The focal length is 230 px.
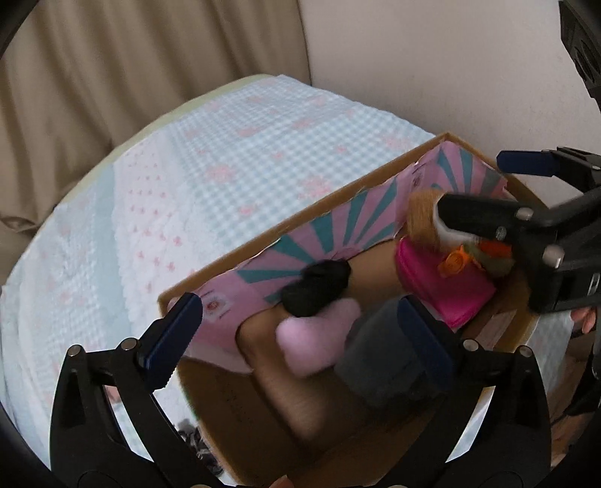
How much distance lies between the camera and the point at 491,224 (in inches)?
2.73

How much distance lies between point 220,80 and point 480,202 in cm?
89.3

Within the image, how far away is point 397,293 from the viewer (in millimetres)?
213

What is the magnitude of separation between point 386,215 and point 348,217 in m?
0.047

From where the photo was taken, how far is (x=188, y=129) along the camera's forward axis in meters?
0.470

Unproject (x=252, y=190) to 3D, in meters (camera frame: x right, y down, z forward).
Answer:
(-0.069, -0.057, 0.323)

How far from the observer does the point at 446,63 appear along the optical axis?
1.085 ft

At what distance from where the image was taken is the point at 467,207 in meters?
0.081

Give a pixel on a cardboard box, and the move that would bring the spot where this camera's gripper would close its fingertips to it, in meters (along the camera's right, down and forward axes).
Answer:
(301, 220), offset (0.000, -0.042, 0.037)

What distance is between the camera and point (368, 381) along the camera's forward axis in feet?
0.391

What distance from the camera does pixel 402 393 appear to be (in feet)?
0.349

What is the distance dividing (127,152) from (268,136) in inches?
16.65

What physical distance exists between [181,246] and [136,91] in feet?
2.123

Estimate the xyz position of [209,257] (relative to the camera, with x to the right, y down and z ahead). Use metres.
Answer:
(-0.115, 0.034, 0.276)

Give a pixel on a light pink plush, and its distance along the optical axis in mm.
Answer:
(319,338), 169 mm

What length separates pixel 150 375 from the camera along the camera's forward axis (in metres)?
0.054

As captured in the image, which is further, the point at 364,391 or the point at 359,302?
the point at 359,302

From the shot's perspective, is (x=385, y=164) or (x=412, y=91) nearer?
(x=385, y=164)

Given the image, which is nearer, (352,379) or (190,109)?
(352,379)
